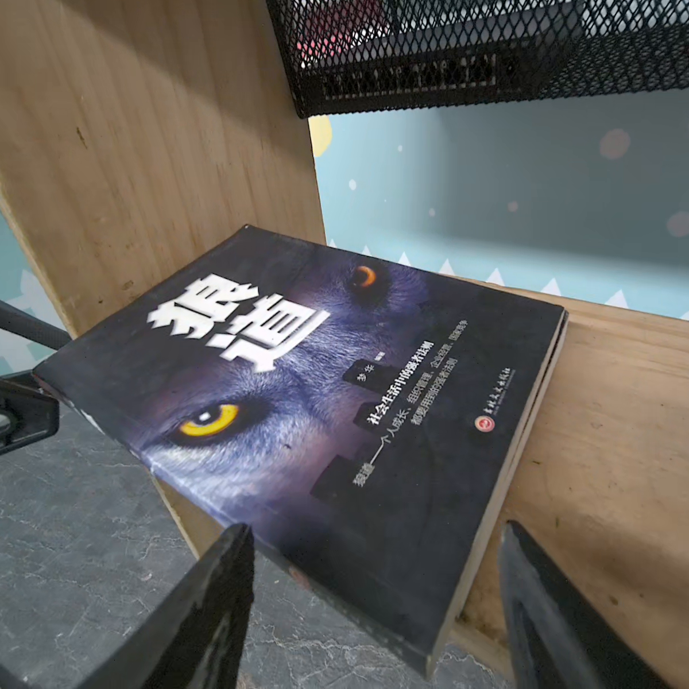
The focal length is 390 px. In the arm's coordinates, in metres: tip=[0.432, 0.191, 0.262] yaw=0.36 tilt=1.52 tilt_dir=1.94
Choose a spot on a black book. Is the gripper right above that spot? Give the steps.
Black book: pixel (321, 386)
Where the gripper would land: (375, 589)
Error right in the image ~ -0.020 m
Error up in the image ~ 0.068 m
Image right, in the arm's axes = (cos(yaw), sin(yaw)) = (cos(0.36), sin(0.36)) = (0.936, 0.352)
Image up, in the arm's axes = (-sin(yaw), cos(yaw)) = (-0.352, 0.936)
Move = error right * image right + error up * image up = -0.020 * (0.936, 0.352) + 0.068 * (-0.352, 0.936) = (-0.043, 0.057) m
New position = tip + move = (0.432, 0.191) + (-0.043, 0.057) = (0.389, 0.248) m
Distance to move = sqrt((-0.043)**2 + 0.057**2) = 0.071 m
Lined up (within 0.02 m)? 0.071 >= 0.02, so no
